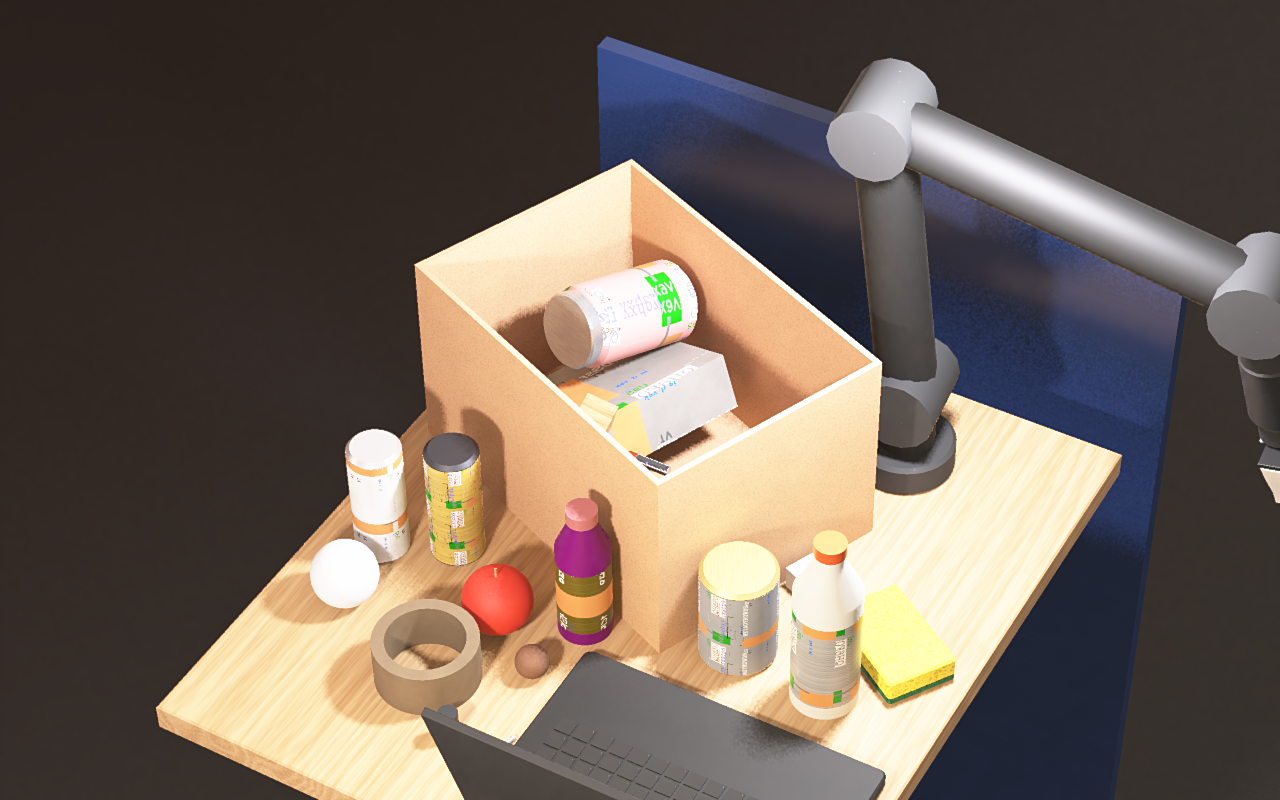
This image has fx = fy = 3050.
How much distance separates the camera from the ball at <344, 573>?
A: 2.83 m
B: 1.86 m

A

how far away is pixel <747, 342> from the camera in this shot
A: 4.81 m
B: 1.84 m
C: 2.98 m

C

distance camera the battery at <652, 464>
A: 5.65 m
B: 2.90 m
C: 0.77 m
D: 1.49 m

B

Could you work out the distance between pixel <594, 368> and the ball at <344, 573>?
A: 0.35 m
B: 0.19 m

A

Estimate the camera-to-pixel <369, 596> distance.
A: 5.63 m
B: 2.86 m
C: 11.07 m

B

